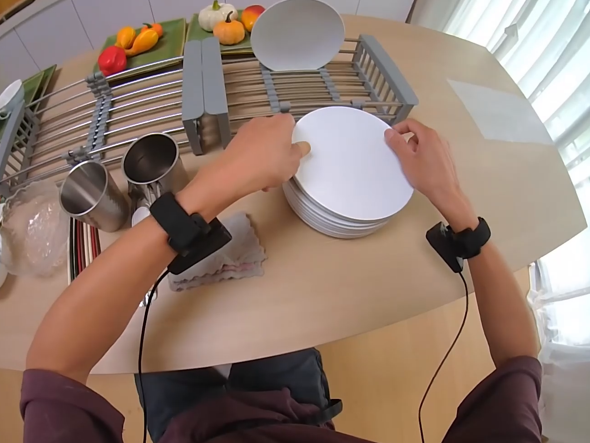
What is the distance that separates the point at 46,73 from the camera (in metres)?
0.44

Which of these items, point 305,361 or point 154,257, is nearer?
point 154,257

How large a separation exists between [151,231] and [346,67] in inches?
20.86

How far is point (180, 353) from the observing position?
317 mm

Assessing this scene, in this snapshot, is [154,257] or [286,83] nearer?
[154,257]

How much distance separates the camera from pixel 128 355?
317 mm

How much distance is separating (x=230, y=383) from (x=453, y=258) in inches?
18.25

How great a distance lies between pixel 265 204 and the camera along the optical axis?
0.39 metres

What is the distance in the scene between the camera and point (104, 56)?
42.0 centimetres

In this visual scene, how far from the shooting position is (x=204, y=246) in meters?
0.26

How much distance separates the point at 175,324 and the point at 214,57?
1.370 ft

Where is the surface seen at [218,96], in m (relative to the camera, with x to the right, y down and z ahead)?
(-0.105, -0.180, 0.360)

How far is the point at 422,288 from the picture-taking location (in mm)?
390

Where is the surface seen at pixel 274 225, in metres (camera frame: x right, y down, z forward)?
(-0.028, 0.006, 0.388)

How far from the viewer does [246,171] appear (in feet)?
0.76

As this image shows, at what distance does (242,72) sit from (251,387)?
24.16 inches

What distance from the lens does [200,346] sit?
0.32 meters

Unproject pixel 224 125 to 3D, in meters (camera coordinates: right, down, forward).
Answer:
(-0.097, -0.137, 0.373)

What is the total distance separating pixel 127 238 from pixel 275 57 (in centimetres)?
43.5

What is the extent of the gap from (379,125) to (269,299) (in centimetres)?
28.0
